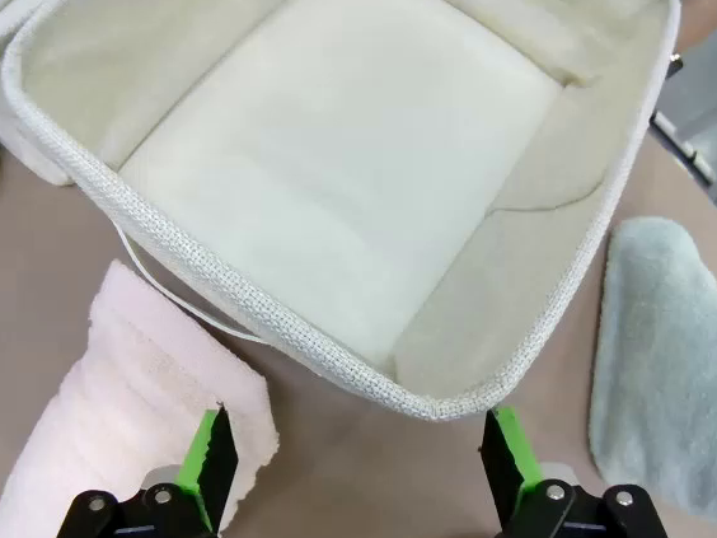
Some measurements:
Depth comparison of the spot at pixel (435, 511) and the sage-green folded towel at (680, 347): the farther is the spot at pixel (435, 511).
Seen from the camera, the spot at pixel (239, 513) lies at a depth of 224 mm.
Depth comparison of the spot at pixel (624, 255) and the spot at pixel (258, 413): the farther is the spot at pixel (624, 255).
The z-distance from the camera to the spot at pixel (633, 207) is 303 mm.
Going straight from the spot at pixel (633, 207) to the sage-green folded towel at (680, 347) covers 134 mm.
